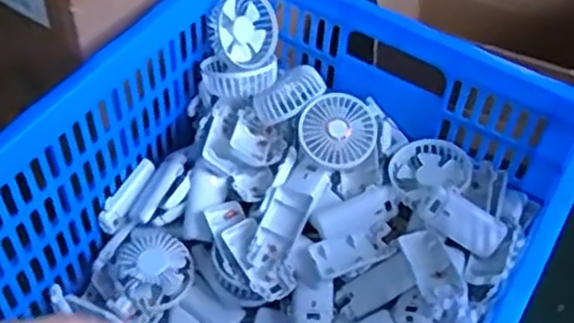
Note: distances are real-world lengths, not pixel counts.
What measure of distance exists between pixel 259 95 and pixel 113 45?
0.19 meters

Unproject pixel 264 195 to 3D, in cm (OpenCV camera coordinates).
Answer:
(-2.4, 3.7, 82.7)

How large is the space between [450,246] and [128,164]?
0.37 meters

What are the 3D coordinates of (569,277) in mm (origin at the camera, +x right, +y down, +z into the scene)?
(386, 158, 1016)

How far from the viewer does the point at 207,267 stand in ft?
2.77

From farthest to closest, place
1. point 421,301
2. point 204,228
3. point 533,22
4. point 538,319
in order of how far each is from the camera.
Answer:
point 533,22, point 538,319, point 204,228, point 421,301

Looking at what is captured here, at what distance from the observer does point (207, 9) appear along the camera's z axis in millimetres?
833

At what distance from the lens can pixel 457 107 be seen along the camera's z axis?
0.81 m

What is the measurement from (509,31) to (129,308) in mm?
746

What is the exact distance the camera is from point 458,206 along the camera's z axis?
75.9 cm

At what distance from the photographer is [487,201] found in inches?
31.11

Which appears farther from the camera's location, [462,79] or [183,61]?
[183,61]

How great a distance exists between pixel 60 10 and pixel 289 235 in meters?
0.33

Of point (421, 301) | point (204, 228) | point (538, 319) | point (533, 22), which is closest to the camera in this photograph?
point (421, 301)

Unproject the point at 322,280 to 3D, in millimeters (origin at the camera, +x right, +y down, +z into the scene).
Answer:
(37, 125, 782)

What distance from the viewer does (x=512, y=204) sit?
801mm

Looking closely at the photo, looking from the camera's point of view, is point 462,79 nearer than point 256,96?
Yes

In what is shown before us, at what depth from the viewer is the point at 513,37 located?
3.903 ft

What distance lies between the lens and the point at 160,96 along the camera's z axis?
0.85 metres

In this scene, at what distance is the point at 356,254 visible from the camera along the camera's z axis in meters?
0.79

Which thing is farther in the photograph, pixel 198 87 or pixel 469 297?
pixel 198 87

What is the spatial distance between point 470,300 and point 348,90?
0.905ft

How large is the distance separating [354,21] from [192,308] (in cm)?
36.5
